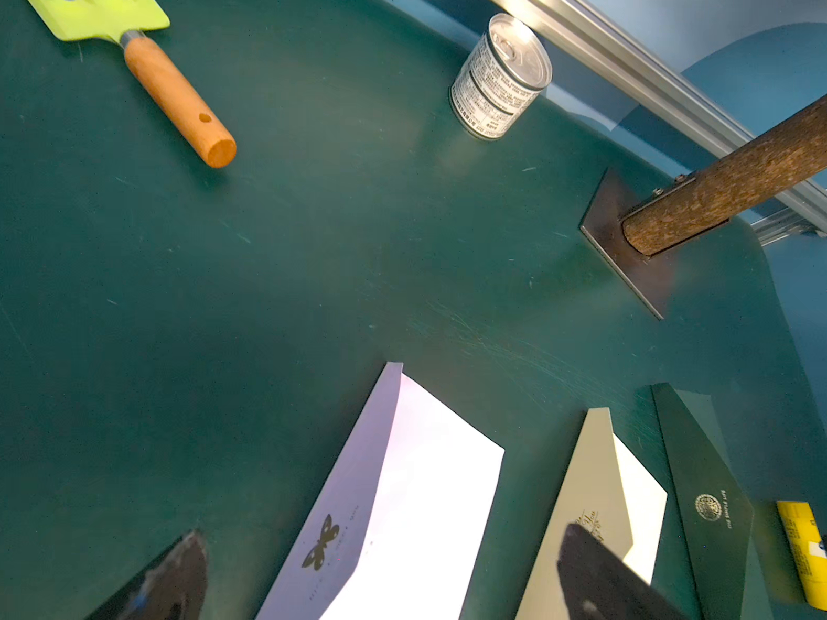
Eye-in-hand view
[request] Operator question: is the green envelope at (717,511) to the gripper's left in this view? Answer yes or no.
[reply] No.
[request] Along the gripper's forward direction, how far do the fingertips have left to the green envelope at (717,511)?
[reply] Roughly 138 mm.
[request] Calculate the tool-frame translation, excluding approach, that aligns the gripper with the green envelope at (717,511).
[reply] 284 mm to the right, 179 mm down.
